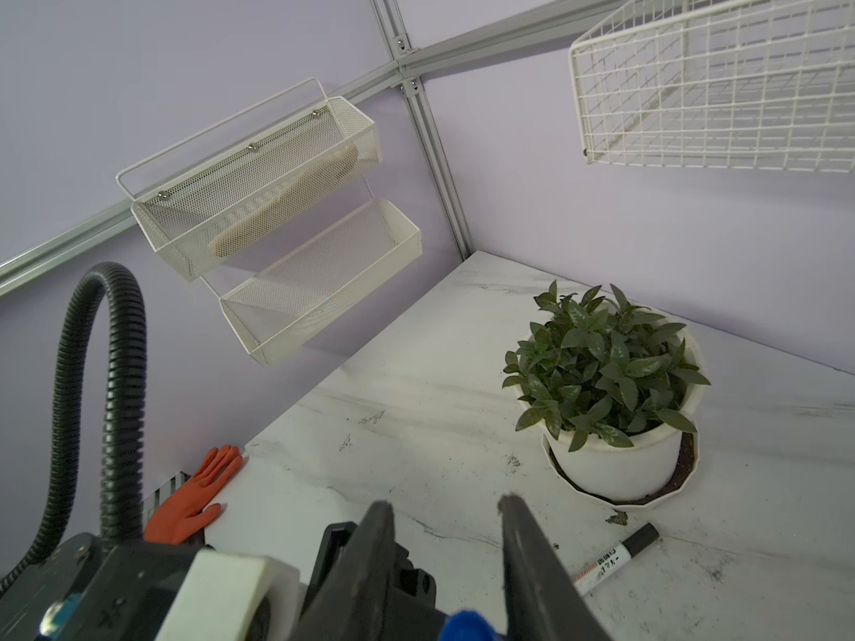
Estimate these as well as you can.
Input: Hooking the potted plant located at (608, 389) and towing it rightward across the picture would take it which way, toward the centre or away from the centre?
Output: Away from the centre
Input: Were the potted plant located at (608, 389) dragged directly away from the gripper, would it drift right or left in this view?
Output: Right
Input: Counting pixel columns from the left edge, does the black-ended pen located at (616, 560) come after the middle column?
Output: Yes
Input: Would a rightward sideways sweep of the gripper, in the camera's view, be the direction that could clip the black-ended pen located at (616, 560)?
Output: Yes
